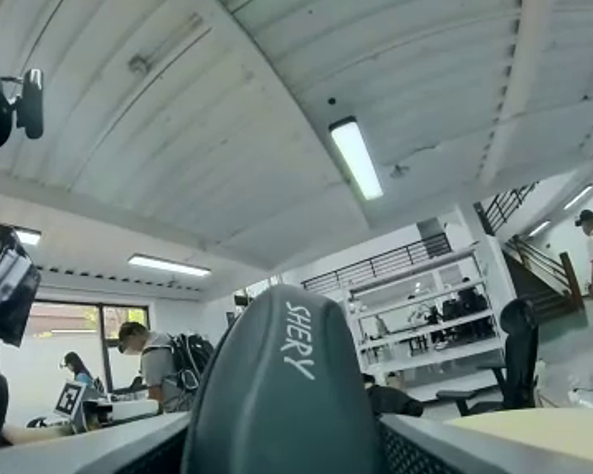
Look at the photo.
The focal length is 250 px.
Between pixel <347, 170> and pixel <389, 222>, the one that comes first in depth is pixel <347, 170>.
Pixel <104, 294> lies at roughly 3.4 m from the camera.
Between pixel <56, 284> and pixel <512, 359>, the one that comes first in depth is pixel <512, 359>.
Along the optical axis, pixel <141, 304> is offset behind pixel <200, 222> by 1.1 m.
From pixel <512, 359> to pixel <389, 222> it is 3.1 m.
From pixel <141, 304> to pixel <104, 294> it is 0.7 m.
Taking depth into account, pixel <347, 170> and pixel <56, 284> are 4.1 m apart.
